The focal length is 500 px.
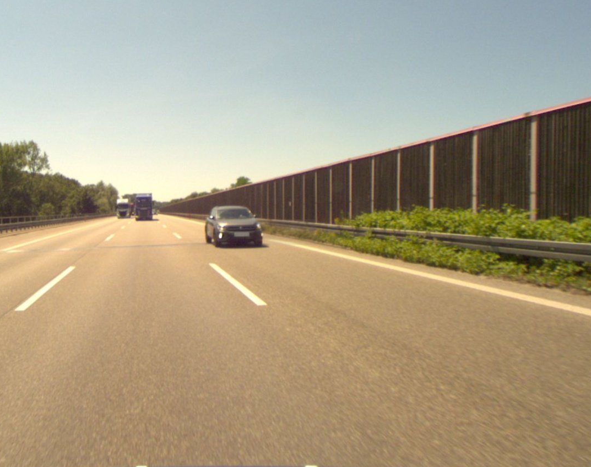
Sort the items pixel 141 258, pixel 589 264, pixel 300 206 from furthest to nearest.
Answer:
1. pixel 300 206
2. pixel 141 258
3. pixel 589 264

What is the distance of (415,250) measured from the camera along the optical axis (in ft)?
46.7

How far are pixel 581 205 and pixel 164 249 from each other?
12620 millimetres

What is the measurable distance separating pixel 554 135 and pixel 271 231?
62.4 ft

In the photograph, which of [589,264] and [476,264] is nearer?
[589,264]

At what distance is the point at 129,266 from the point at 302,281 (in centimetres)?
514

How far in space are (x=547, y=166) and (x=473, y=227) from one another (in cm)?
194

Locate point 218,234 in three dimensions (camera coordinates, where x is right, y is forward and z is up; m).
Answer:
(-3.56, 22.30, -0.06)

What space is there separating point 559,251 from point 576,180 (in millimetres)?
2588

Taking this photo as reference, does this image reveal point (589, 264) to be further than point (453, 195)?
No

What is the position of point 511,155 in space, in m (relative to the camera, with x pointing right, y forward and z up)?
(4.73, 13.99, 1.89)

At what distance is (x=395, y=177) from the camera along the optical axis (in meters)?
19.4

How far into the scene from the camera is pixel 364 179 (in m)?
21.8

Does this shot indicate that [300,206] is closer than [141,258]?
No

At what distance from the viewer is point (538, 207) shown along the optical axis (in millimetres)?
13208

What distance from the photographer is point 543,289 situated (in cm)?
1004

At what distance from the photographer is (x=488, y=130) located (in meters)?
14.8

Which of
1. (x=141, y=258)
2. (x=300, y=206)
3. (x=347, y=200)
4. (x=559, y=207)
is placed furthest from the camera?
(x=300, y=206)

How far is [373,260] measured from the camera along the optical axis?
1532 cm

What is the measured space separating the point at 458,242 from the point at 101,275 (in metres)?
8.39

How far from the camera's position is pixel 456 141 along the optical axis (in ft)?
52.6

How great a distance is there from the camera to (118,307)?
810cm

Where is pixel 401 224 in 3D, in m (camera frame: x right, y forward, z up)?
(2.73, 16.18, 0.27)
